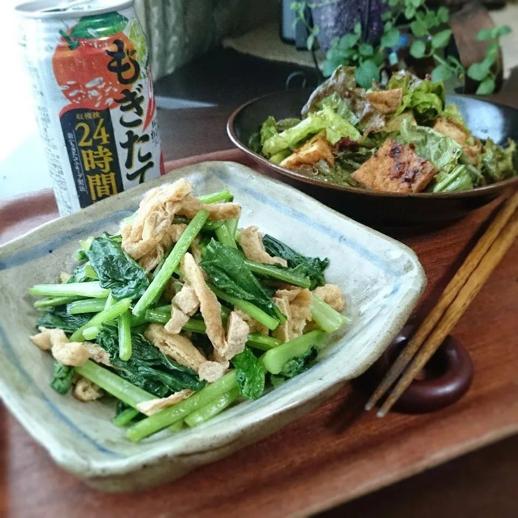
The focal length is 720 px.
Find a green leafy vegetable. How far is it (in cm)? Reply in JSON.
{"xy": [148, 366], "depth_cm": 30.5}
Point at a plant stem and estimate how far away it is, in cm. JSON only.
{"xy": [182, 408], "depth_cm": 28.8}
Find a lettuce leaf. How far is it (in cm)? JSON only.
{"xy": [311, 129], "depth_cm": 45.2}
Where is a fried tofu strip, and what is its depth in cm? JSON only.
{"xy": [205, 302], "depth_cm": 30.2}
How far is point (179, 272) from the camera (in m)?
0.321
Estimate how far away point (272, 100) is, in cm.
50.0
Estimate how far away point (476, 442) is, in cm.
29.7
